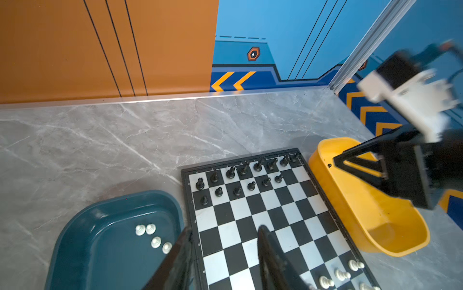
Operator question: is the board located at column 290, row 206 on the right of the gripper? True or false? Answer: true
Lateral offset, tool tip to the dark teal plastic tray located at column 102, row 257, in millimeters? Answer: 198 millimeters to the left or so.
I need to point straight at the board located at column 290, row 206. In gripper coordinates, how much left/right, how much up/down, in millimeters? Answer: To center the board located at column 290, row 206 on the tool axis, the gripper moves 143 millimeters to the right and 185 millimeters down.
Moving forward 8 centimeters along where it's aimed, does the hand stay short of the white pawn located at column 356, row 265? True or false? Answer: true
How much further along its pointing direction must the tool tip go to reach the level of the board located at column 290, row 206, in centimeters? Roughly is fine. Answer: 19 centimeters.
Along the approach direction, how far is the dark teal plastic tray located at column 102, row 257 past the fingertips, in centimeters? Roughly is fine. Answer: 10 centimeters.
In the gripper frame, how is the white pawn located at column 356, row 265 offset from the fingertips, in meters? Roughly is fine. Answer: Move the gripper 0.24 meters to the right, 0.24 meters down and 0.11 meters forward.
